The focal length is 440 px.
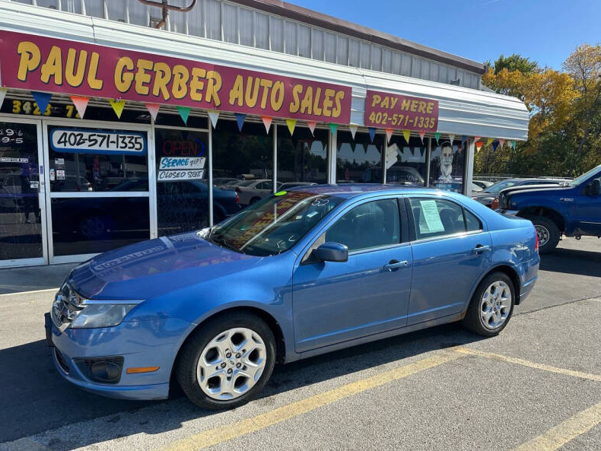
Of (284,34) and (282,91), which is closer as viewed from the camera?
(282,91)

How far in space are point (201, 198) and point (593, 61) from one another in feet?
102

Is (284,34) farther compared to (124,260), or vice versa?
(284,34)

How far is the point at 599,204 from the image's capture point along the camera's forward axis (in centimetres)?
810

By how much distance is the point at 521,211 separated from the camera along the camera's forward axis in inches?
356

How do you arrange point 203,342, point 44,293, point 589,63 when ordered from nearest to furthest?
point 203,342, point 44,293, point 589,63

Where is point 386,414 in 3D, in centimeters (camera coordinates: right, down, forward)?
(59, 130, 302)

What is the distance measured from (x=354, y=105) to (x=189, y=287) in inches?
250

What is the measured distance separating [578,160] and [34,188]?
32297mm

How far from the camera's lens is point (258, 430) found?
2.80 metres

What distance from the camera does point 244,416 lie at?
2.97 metres

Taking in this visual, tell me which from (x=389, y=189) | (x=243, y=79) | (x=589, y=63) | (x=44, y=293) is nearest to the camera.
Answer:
(x=389, y=189)

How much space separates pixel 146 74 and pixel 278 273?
429 cm

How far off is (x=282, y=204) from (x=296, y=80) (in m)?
4.08

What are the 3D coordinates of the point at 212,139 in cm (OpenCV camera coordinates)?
(-166, -163, 825)

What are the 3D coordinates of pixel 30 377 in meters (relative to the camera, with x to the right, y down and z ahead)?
(-2.14, 1.20, 3.44)

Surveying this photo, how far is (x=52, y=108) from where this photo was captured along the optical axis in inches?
265

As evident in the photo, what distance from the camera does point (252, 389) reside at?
309 cm

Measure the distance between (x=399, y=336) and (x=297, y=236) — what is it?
175 centimetres

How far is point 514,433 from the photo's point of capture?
2.82 m

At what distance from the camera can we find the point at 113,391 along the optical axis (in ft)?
8.98

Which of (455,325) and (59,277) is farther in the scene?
(59,277)

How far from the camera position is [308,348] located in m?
3.33
